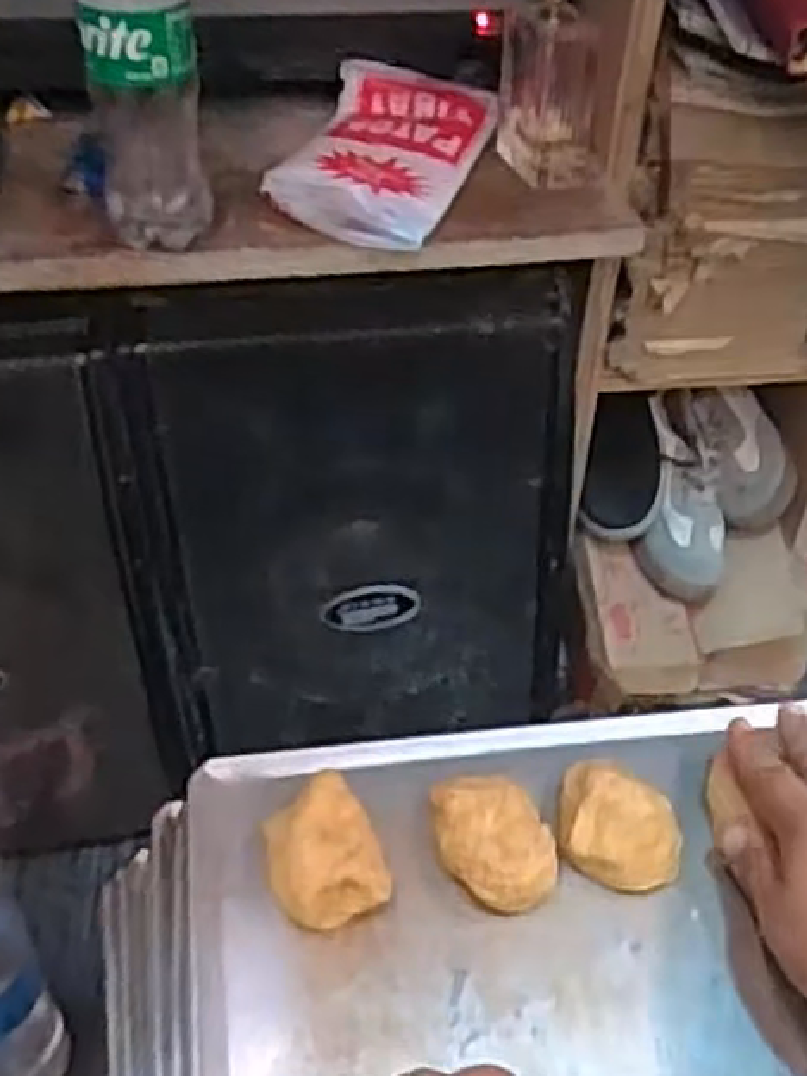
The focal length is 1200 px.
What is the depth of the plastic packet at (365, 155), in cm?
71.7
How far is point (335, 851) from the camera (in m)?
0.480
